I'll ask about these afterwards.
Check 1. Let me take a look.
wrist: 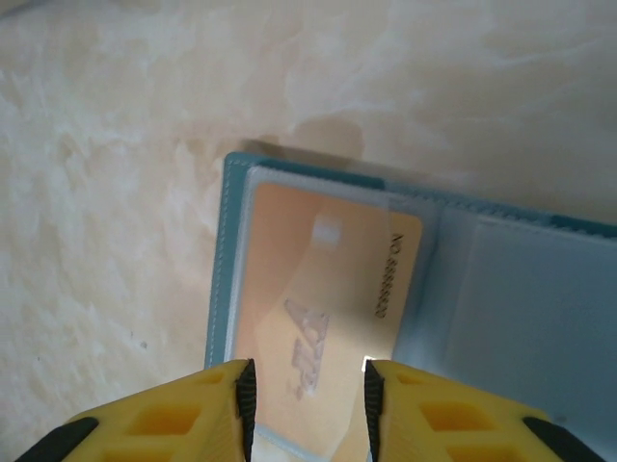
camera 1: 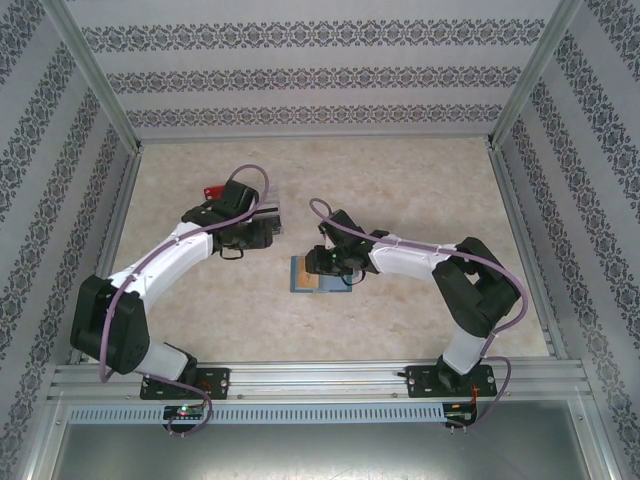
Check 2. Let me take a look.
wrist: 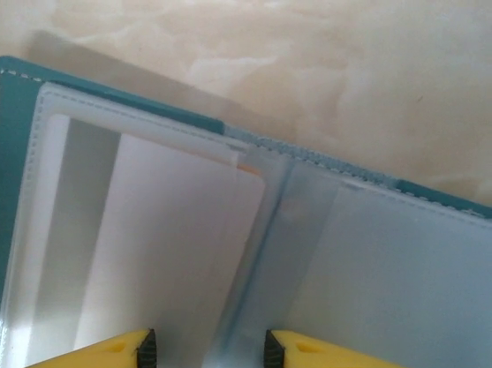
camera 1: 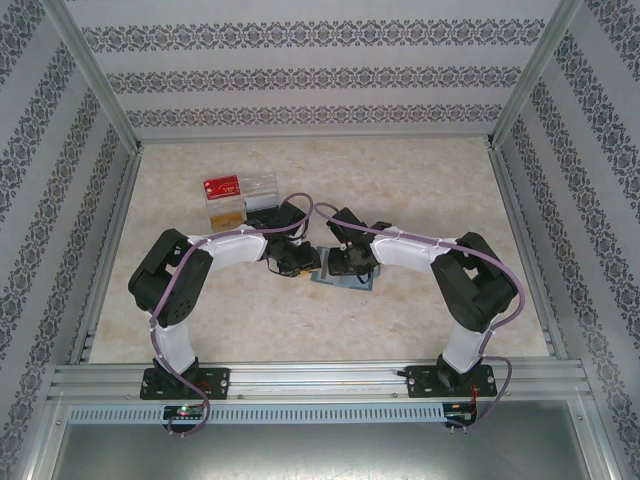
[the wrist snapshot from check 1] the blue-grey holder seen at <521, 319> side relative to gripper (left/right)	right
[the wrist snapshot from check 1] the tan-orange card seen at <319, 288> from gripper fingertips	3 cm
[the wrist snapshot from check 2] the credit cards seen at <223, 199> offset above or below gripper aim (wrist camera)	4 cm up
